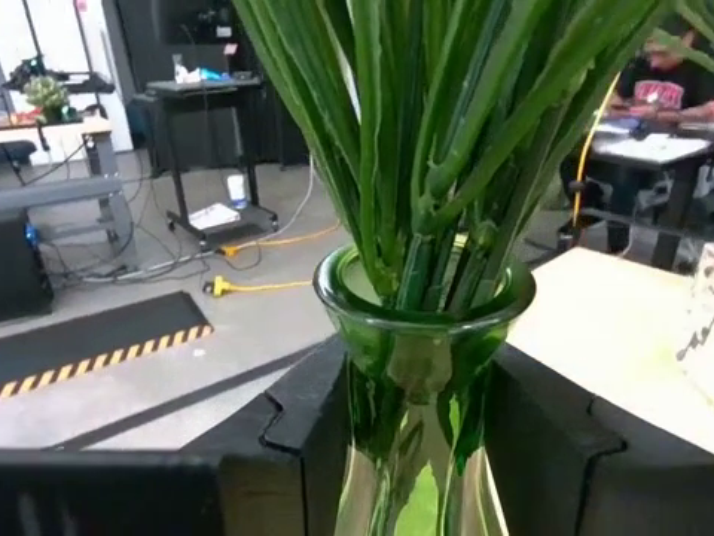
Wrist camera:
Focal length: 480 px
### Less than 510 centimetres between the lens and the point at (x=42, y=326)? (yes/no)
yes

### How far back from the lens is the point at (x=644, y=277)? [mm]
Approximately 358 millimetres.

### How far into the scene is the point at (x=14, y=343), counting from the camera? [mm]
The camera is 2245 millimetres from the point at (x=14, y=343).

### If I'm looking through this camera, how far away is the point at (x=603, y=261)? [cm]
The camera is 38.5 centimetres from the point at (x=603, y=261).

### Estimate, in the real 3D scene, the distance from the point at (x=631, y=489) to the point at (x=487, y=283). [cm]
Around 3.5 centimetres.

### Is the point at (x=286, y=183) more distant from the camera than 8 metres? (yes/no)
no

